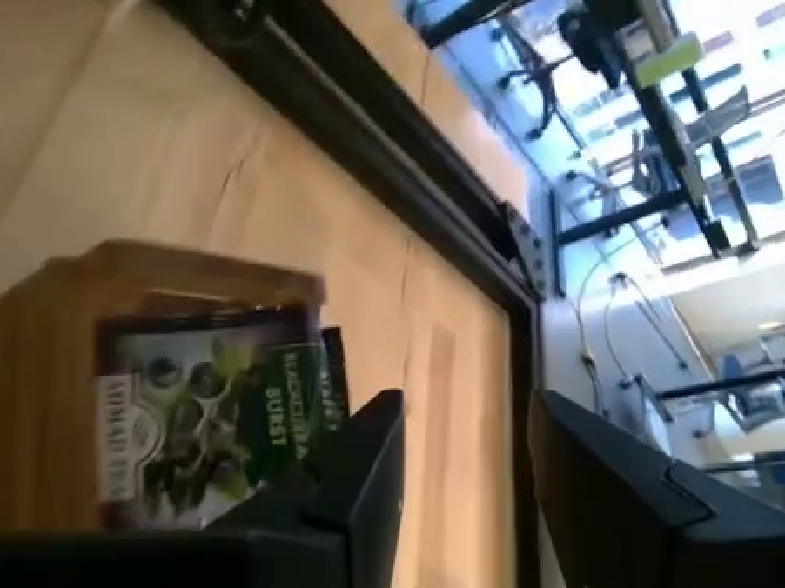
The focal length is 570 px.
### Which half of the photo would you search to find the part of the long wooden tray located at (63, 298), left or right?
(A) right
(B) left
B

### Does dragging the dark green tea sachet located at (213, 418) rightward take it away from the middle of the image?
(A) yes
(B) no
B

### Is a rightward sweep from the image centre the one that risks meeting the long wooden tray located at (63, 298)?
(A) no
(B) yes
A

